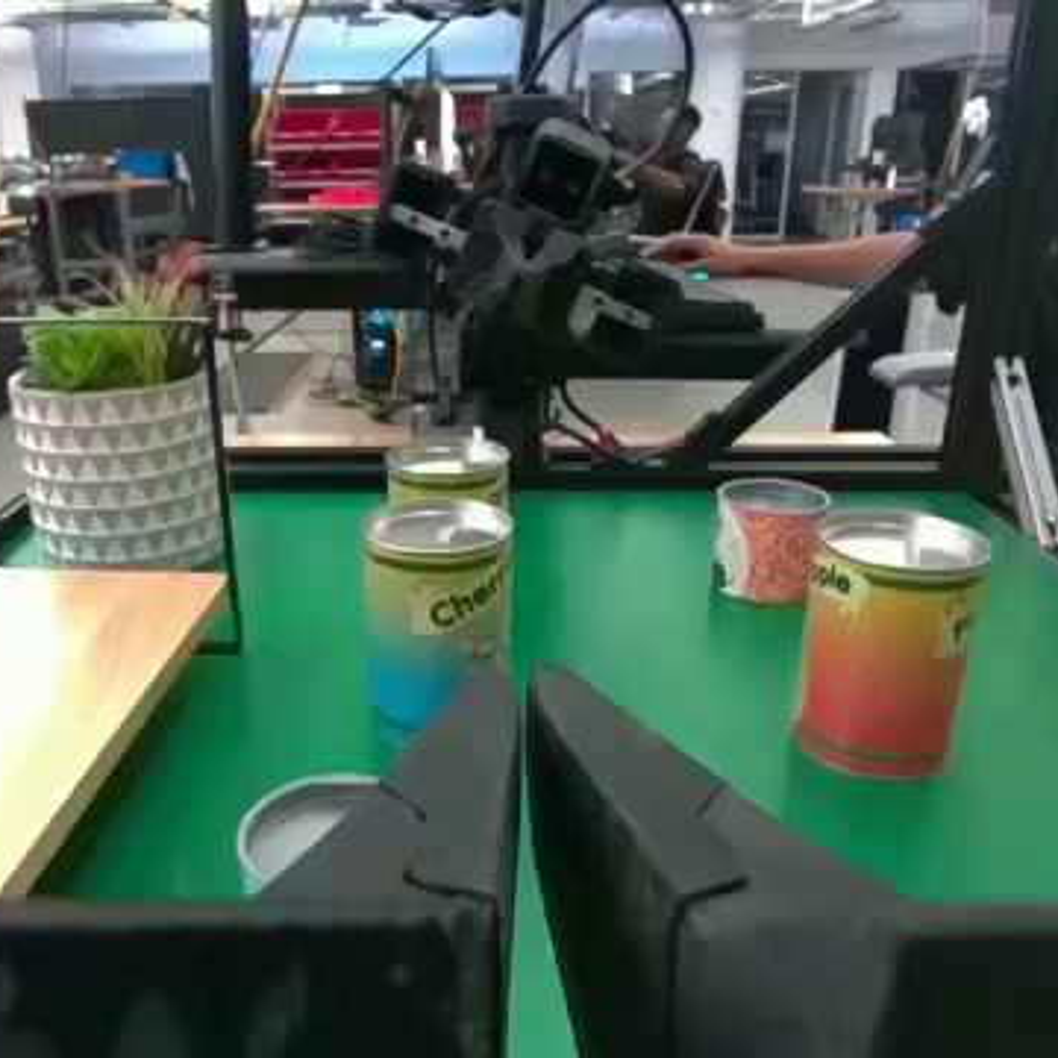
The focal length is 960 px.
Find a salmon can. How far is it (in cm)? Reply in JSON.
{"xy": [448, 468], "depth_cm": 52.6}
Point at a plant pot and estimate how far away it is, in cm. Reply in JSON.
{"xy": [116, 445], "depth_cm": 58.7}
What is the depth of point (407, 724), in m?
0.442
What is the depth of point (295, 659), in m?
0.525
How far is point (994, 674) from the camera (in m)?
0.492
